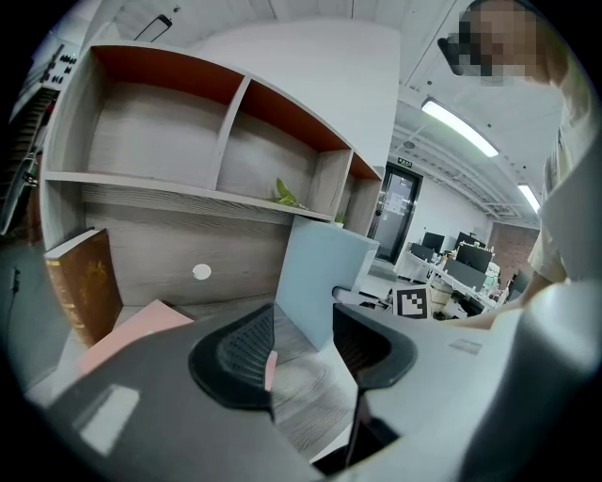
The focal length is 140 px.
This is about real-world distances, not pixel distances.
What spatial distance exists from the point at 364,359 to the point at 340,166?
42.1 cm

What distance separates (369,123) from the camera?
1.620 ft

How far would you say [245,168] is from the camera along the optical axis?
1.054 ft

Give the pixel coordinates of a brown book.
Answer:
(86,283)

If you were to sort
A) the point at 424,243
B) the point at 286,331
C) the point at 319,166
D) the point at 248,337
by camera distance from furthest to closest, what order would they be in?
the point at 424,243, the point at 319,166, the point at 286,331, the point at 248,337

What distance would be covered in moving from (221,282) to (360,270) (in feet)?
1.258

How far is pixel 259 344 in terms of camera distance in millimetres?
73

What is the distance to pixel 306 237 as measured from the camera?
14.69 inches

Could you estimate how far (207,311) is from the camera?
1.139 feet

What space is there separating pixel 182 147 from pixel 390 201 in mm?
3780

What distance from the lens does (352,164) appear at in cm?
45.3

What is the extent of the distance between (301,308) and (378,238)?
11.303 feet

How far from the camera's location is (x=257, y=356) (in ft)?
0.230

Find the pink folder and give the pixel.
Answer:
(127, 332)

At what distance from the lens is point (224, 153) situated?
27.9 cm

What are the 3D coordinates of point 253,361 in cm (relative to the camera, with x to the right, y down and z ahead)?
(-2.9, 7.4, 6.6)

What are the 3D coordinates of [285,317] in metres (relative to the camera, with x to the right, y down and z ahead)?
(-0.056, 0.256, 0.422)

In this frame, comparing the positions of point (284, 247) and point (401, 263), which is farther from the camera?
point (401, 263)

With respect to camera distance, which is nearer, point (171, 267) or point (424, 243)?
point (171, 267)
